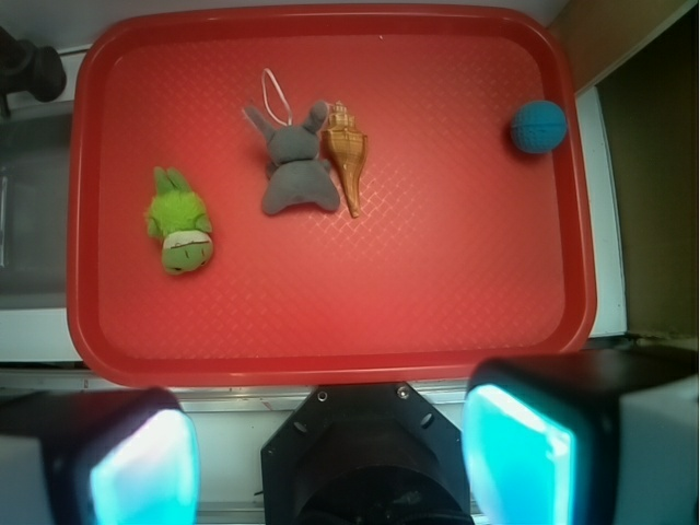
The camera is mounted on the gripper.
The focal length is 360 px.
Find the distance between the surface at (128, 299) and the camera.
279 millimetres.
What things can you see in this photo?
green plush, gray plush, shell, blue ball, red tray, gripper
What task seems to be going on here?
probably picking up small objects
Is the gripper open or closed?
open
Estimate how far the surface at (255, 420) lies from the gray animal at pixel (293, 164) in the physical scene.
195 millimetres.
